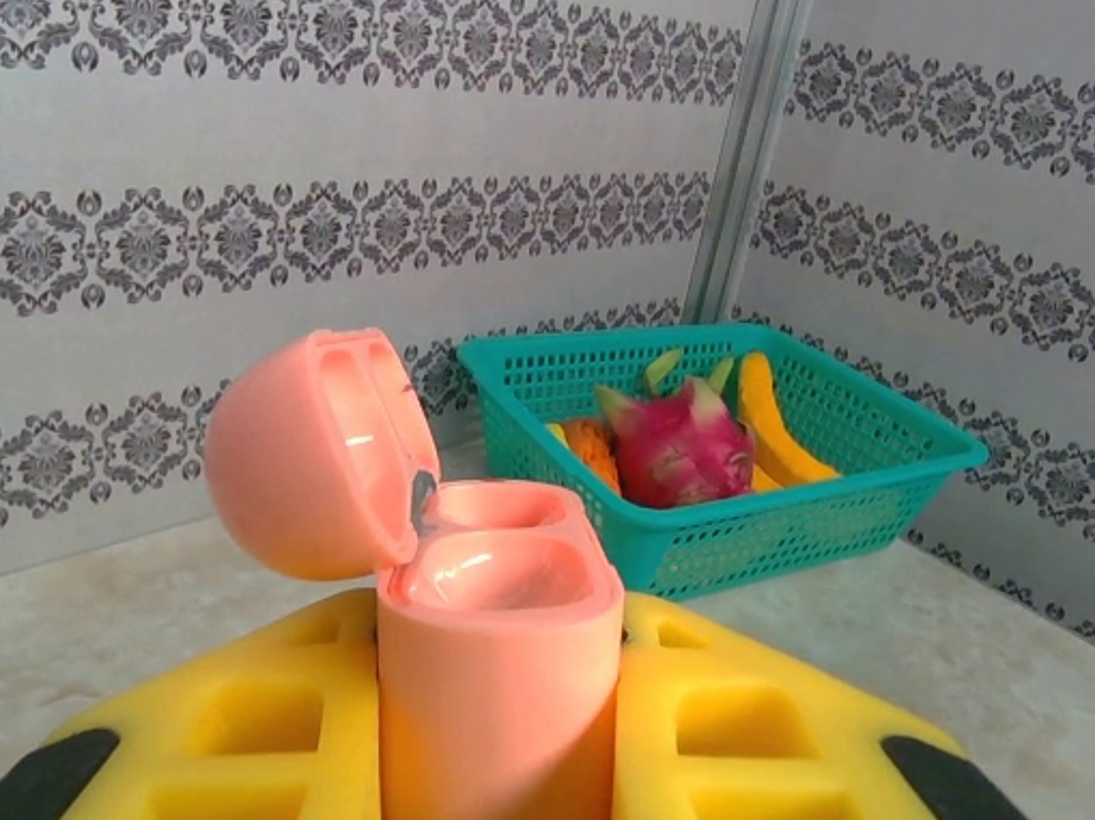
Wider than 0.013m? I mean the hinged lid at (321, 457). (yes/no) -> Yes.
Distance of the hinged lid at (321, 457) from the lens, in m? -> 0.08
